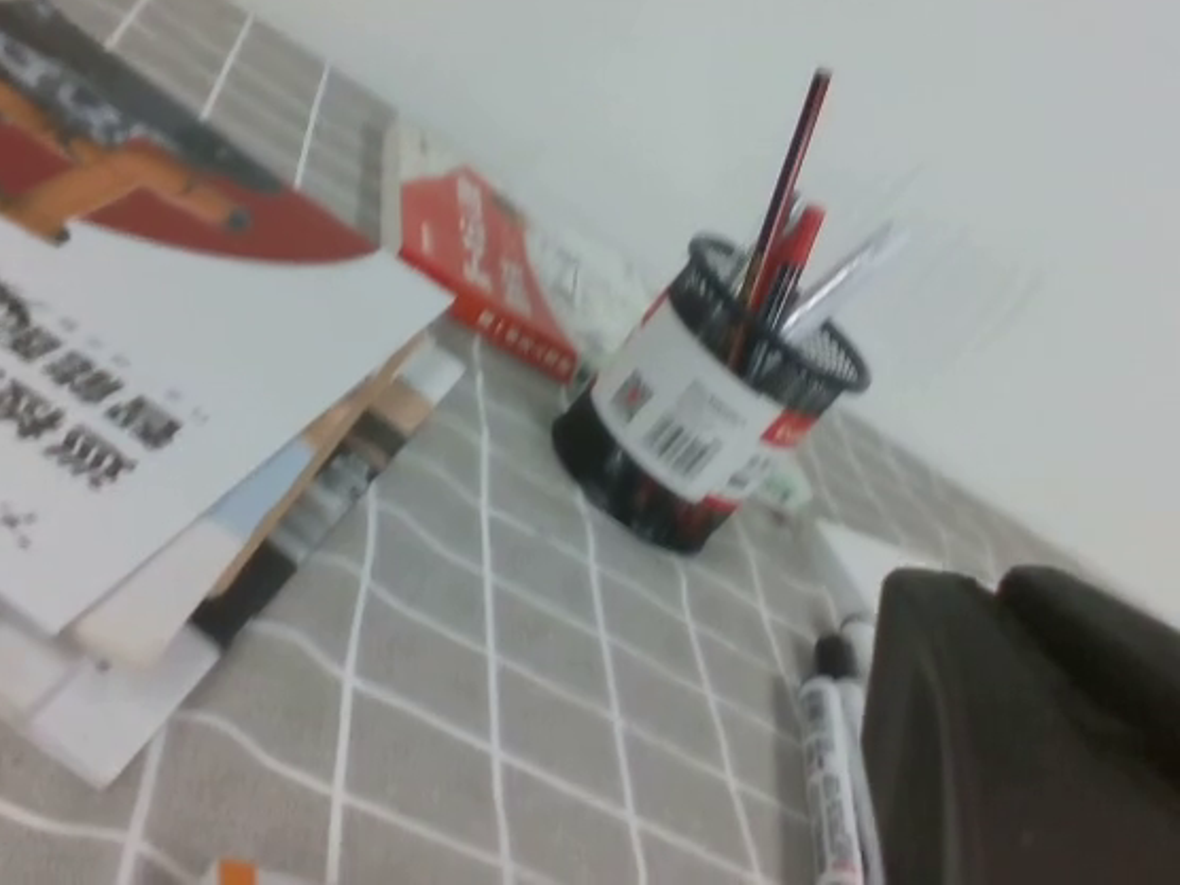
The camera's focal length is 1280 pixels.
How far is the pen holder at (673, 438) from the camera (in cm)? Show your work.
Real span ≈ 9.5 cm
Edge pixels: (615, 518), (767, 329)
Apparent span = √((767 - 615)² + (518 - 329)²) = 243 px
Depth = focal length × real span / apparent span = 1280 × 9.5 / 243 = 50.0 cm
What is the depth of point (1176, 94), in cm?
74.7
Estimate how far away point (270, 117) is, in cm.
61.2
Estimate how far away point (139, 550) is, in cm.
30.0
